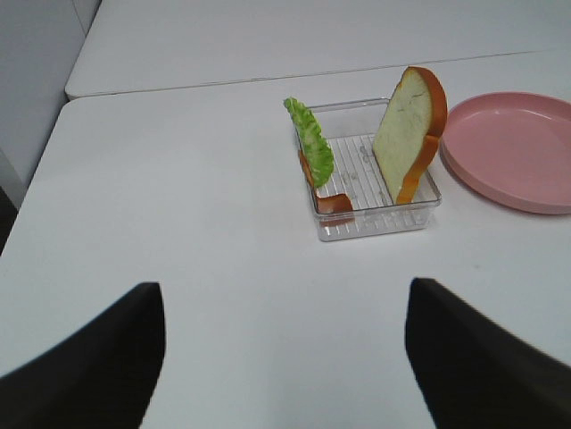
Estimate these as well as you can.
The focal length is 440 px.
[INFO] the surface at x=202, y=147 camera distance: 23.7 inches
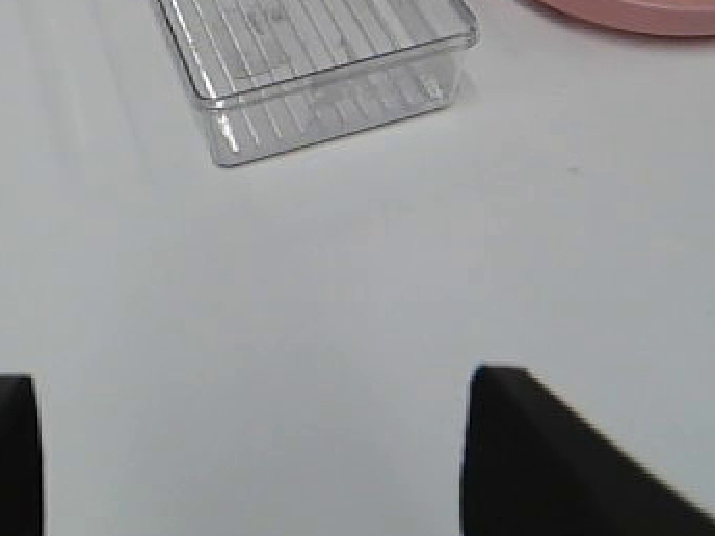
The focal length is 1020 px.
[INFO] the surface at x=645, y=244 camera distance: 17.8 inches
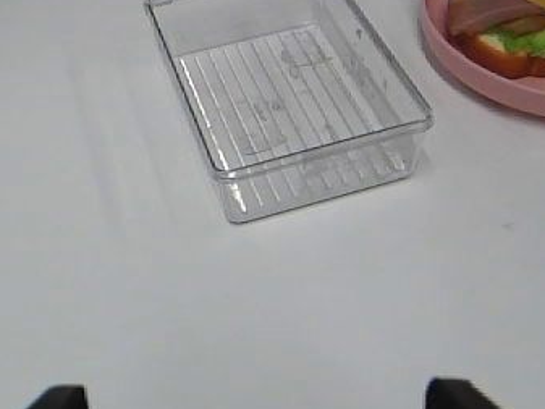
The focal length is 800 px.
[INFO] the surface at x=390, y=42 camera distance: 23.3 inches
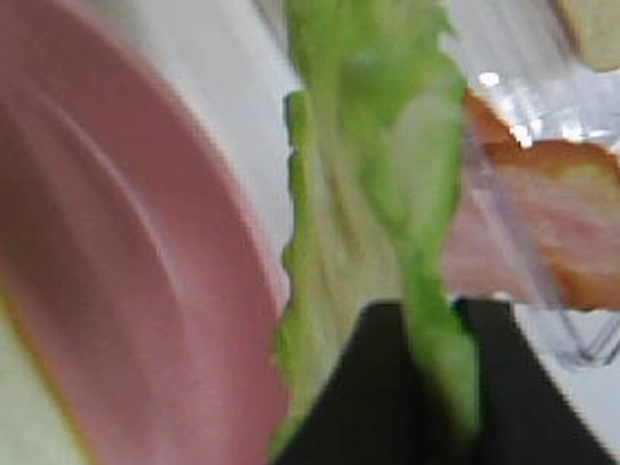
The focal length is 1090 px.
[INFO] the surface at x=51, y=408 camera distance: 8.1 inches
